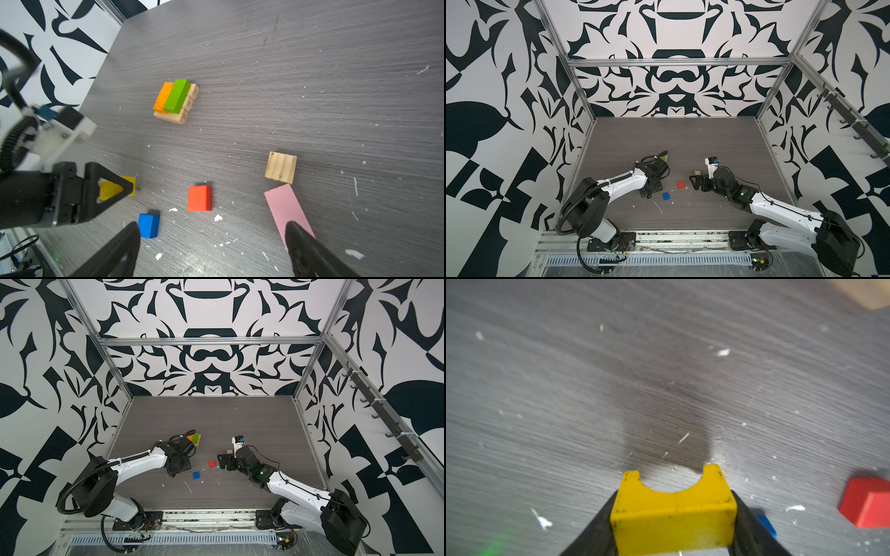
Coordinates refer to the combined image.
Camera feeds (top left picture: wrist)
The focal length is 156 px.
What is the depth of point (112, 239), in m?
0.08
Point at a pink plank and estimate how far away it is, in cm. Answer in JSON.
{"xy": [281, 203], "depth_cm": 16.3}
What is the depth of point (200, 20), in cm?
37.7
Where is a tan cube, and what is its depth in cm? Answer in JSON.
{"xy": [280, 167], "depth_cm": 17.4}
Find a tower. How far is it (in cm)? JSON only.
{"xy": [176, 100], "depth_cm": 27.3}
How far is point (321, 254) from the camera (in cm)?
6.5
